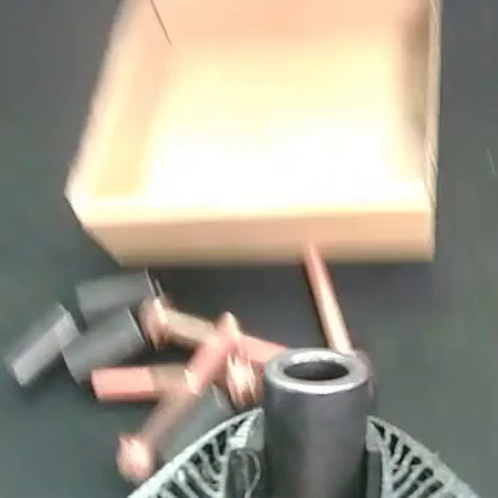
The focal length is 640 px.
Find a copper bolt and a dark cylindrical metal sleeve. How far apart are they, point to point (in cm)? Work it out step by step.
Copper bolt: pixel (211, 356), depth ≈ 29.0 cm
Dark cylindrical metal sleeve: pixel (315, 387), depth ≈ 11.1 cm
Offset in the image plane ≈ 4.9 cm
Depth offset = 29.0 - 11.1 = 17.9 cm
Total distance = sqrt(offset in the image plane^2 + depth offset^2) = sqrt(4.9^2 + 17.9^2) = 18.6 cm
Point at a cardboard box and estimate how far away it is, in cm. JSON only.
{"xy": [255, 131], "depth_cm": 36.4}
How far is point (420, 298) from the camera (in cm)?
30.0
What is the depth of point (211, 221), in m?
0.30
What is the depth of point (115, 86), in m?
0.33
